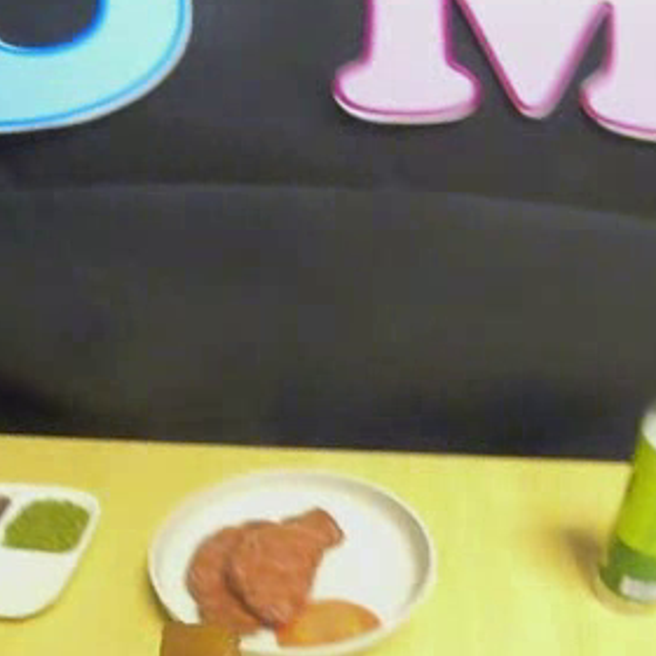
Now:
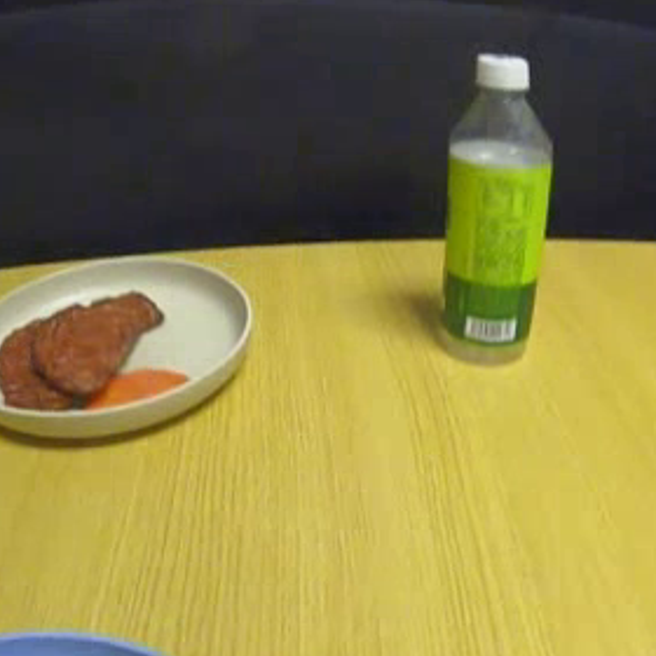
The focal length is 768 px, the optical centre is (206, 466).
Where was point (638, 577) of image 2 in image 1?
out of view
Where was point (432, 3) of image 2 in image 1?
[622, 217]
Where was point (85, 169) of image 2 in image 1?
[271, 352]
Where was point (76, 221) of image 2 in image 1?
[253, 399]
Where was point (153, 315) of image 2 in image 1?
[336, 535]
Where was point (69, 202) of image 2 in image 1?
[249, 380]
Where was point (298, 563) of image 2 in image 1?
out of view
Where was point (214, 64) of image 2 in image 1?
[411, 266]
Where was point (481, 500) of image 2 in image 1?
out of view
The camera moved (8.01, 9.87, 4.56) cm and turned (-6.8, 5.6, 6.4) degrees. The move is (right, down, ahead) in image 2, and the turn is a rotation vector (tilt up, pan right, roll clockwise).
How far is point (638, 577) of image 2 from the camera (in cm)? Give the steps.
Match in image 1: out of view, so can't triangulate
Depth by eye ~ 32.1 cm
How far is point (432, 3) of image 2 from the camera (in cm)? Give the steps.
Match in image 1: (622, 217)
Lens distortion: too large to triangulate
Depth by eye ~ 50.4 cm
